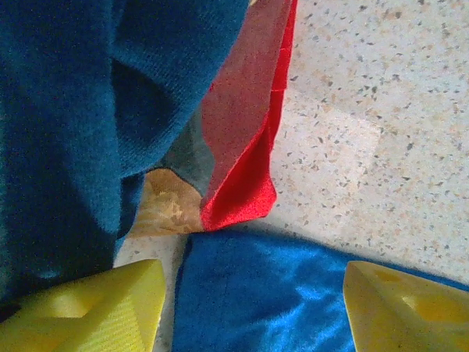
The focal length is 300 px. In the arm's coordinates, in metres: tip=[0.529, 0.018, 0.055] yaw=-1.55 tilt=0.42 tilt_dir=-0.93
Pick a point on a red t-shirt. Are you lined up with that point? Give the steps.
Red t-shirt: at (246, 133)
Where the gripper would land: (223, 225)
Offset right in the image ≈ 0.004 m
Offset up in the image ≈ 0.041 m
Image right, in the arm's axes = (cos(yaw), sin(yaw)) = (cos(-1.55), sin(-1.55)) = (0.021, -1.000)
Image up, in the arm's axes = (-sin(yaw), cos(yaw)) = (1.000, 0.021)
Move = offset right * image right + offset up * image up = 0.004 * (0.021, -1.000) + 0.041 * (1.000, 0.021) = (0.041, -0.003) m
Goal = tip + move = (0.529, 0.018) + (0.041, -0.003) = (0.570, 0.015) m
Distance to move = sqrt(0.041^2 + (-0.003)^2) = 0.041 m
Lined up (within 0.02 m)? 0.041 >= 0.02, so no
